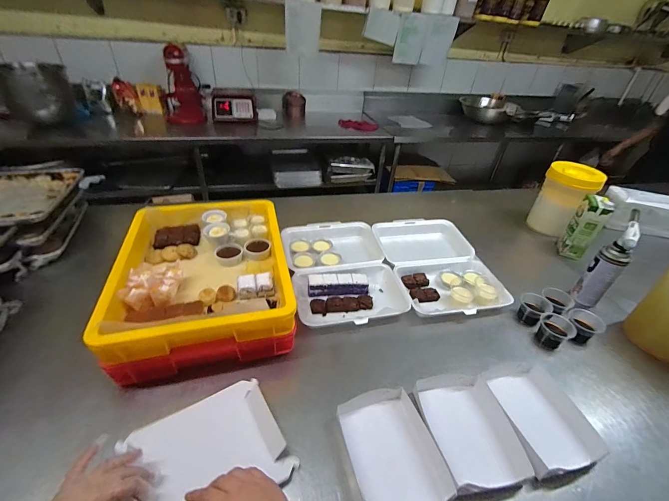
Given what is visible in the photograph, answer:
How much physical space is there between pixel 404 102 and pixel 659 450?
8.650 ft

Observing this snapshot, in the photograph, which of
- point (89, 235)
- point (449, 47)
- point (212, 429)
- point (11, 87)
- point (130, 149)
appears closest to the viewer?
point (212, 429)

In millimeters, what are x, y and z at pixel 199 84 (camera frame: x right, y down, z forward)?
(-946, -1167, 2185)

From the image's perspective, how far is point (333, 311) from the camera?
30.59 inches

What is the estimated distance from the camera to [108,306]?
585 millimetres

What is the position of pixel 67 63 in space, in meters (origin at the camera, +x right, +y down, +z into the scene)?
(-1.659, -1.162, 1.933)

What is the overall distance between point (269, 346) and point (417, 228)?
0.656 meters

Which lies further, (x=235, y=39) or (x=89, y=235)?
(x=235, y=39)

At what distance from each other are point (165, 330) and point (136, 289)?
6.39 inches

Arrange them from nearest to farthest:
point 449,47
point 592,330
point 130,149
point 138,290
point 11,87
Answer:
point 138,290
point 592,330
point 11,87
point 130,149
point 449,47

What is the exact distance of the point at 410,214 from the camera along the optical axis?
4.289ft

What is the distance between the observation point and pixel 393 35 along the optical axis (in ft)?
6.895

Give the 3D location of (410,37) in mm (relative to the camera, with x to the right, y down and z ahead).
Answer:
(519, -1453, 2121)

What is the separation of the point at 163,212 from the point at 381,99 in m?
2.276

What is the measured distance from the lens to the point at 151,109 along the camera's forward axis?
212.4 centimetres

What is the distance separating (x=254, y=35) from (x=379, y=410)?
254.0cm

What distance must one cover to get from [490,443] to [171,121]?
8.270ft

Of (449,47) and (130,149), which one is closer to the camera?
(130,149)

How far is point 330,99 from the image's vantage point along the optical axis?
8.014 feet

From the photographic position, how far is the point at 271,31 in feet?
7.266

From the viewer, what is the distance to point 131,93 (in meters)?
2.042

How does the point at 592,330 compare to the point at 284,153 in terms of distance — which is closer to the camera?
the point at 592,330

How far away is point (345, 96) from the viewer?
8.335 feet
